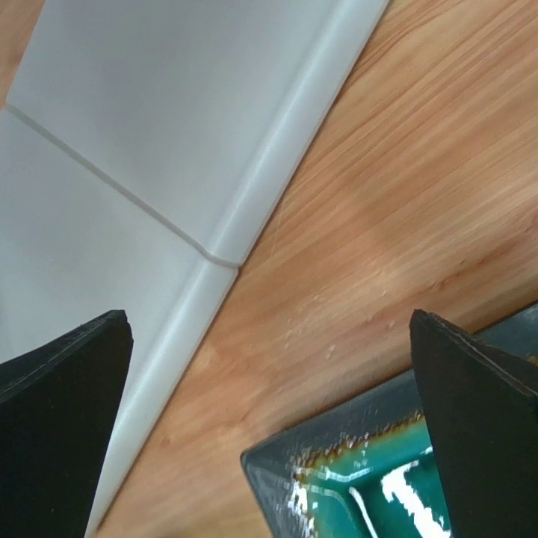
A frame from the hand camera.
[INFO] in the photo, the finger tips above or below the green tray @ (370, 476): above
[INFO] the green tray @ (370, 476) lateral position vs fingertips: right: 2.1 in
